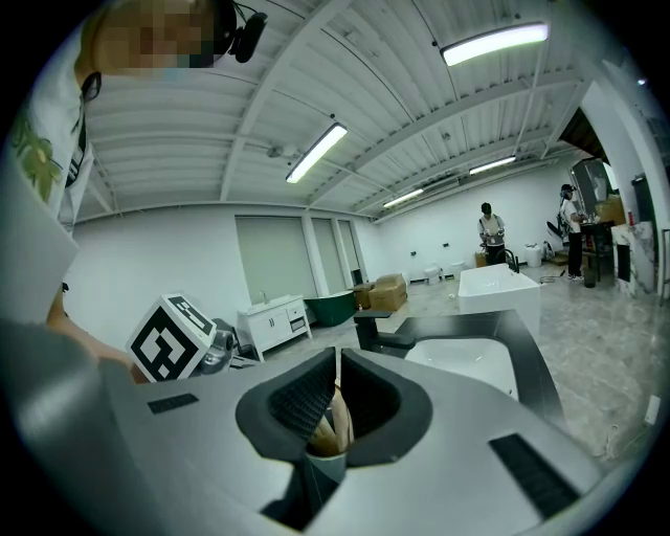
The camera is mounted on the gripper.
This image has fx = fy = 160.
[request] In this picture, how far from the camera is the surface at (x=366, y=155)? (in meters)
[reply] ~2.57m
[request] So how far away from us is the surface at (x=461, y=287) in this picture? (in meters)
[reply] ~1.55m
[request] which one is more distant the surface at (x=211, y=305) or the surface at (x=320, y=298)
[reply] the surface at (x=320, y=298)
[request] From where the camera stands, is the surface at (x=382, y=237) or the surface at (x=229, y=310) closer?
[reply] the surface at (x=229, y=310)
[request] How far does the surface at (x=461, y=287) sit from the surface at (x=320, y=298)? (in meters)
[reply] ~2.67m
